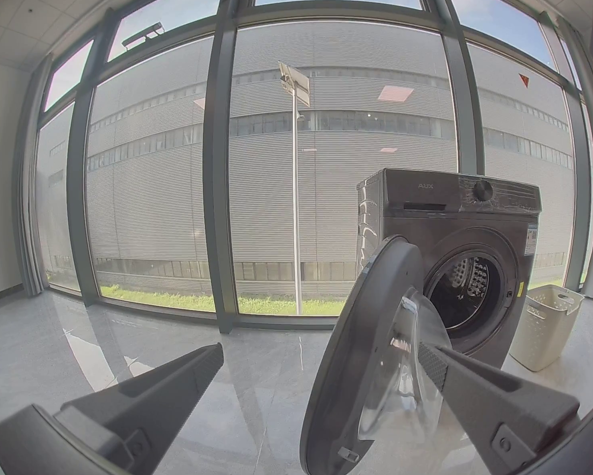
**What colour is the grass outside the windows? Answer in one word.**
Green

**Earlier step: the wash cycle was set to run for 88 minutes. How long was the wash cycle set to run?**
88 minutes

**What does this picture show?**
A gripper is in front of a washing machine and a laundry basket in a room with tall windows facing another building.

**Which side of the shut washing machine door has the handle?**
The door isn't shut; it's open.

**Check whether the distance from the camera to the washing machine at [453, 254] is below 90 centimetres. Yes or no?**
Yes.

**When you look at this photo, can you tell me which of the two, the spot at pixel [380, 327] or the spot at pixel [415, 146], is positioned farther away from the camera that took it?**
spot at pixel [415, 146]

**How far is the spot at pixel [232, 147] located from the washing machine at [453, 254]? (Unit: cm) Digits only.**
119.2

